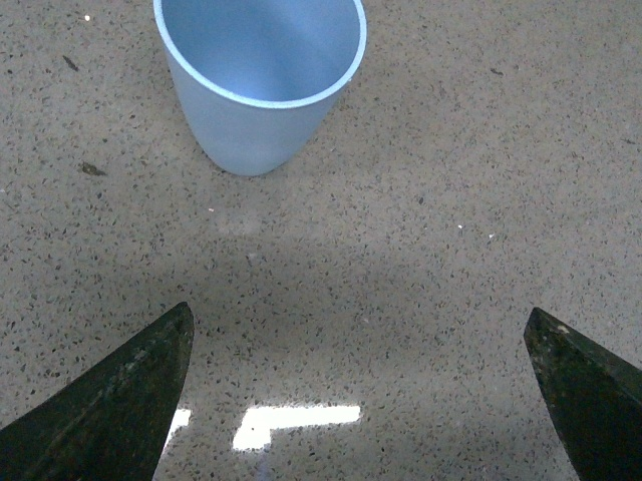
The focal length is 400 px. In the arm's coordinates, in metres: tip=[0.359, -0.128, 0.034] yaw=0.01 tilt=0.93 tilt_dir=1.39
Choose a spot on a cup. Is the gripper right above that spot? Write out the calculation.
Cup: at (262, 84)
Spot straight below the gripper: (276, 364)
Offset right in the picture: about -0.023 m
Offset up in the picture: about 0.154 m
Picture right, in the arm's axes = (cos(yaw), sin(yaw)) = (cos(0.01), sin(0.01)) = (1.000, 0.010)
Picture up, in the arm's axes = (-sin(yaw), cos(yaw)) = (-0.010, 1.000)
Move = offset right * picture right + offset up * picture up = -0.023 * (1.000, 0.010) + 0.154 * (-0.010, 1.000) = (-0.025, 0.154) m
New position = tip + move = (0.359, -0.128) + (-0.025, 0.154) = (0.334, 0.026) m
Length of the move = sqrt((-0.025)^2 + 0.154^2) = 0.156 m
Lined up (within 0.02 m)? 0.156 >= 0.02, so no
